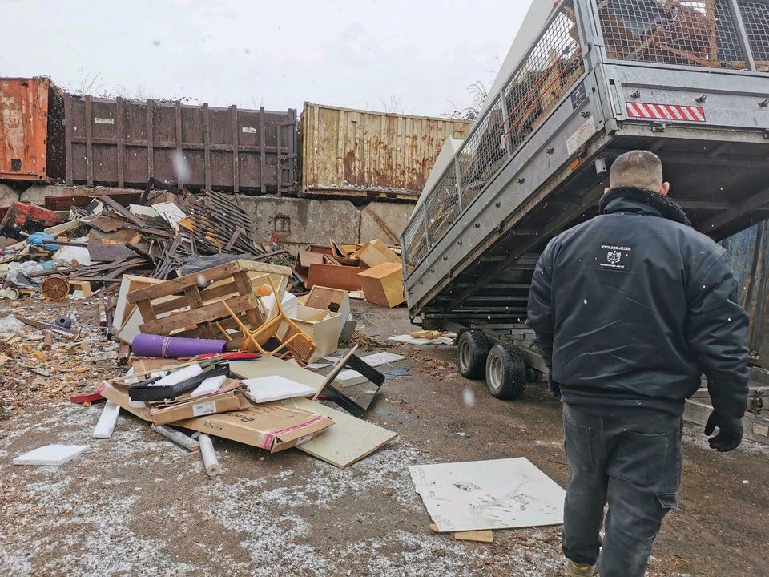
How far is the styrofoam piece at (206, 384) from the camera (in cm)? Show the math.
Endpoints: (191, 395), (226, 377)
Physical size: about 28.8 cm
Size in pixels = sqrt((226 - 191)^2 + (395 - 377)^2) = 39 px
Focal length: about 510 px
Depth = focal length * physical size / size in pixels = 510 * 28.8 / 39 = 376.6 cm
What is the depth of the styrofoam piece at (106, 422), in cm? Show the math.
Endpoints: (115, 403), (100, 439)
Physical size: about 27.9 cm
Size in pixels = sqrt((115 - 100)^2 + (439 - 403)^2) = 39 px
Depth = focal length * physical size / size in pixels = 510 * 27.9 / 39 = 364.8 cm
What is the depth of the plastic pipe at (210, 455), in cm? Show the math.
Endpoints: (203, 434), (214, 476)
Physical size: about 27.9 cm
Size in pixels = sqrt((214 - 203)^2 + (476 - 434)^2) = 43 px
Depth = focal length * physical size / size in pixels = 510 * 27.9 / 43 = 330.9 cm
